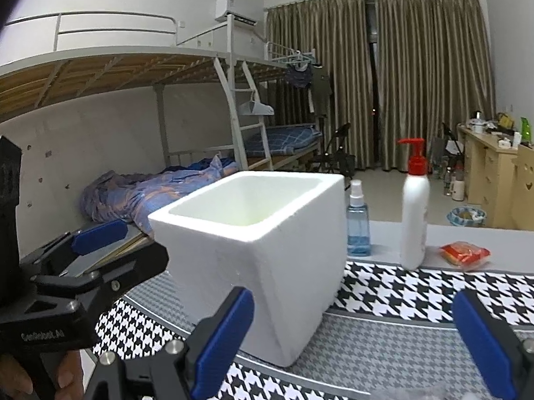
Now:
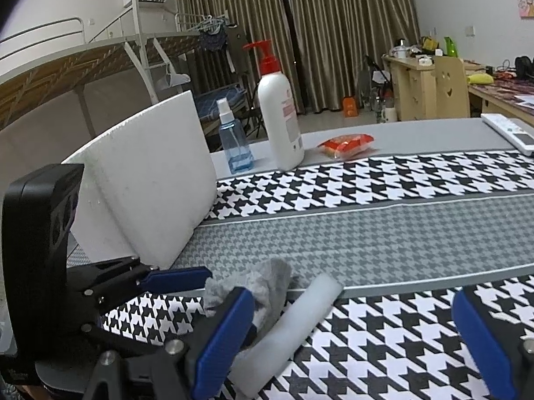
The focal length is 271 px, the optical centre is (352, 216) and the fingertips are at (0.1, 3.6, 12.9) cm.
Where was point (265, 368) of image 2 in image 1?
out of view
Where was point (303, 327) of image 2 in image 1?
out of view
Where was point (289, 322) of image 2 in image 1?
out of view
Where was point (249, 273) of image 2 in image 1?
[427, 396]
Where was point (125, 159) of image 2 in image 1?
[287, 251]
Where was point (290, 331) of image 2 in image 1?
out of view
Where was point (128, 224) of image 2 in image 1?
[279, 320]
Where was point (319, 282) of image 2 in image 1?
out of view
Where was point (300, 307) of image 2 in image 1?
out of view
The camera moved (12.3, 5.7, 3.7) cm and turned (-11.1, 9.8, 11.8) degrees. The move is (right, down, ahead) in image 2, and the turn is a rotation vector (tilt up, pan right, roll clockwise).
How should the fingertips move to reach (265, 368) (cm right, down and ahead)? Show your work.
In image 1: out of view, so can't triangulate
Estimated depth ≈ 14.3 cm
Right of the camera ≈ -5.4 cm
Down from the camera ≈ 9.5 cm
From the fingertips = (right, down, depth) - fingertips = (-5.4, 9.5, 14.3) - (0.1, 3.6, 12.9) = (-5.5, 5.9, 1.4) cm
Between the fingers? no
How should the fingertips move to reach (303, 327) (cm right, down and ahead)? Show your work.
In image 1: out of view, so can't triangulate
Estimated depth ≈ 16.9 cm
Right of the camera ≈ -3.3 cm
Down from the camera ≈ 7.5 cm
From the fingertips = (right, down, depth) - fingertips = (-3.3, 7.5, 16.9) - (0.1, 3.6, 12.9) = (-3.4, 3.9, 4.0) cm
Between the fingers? no
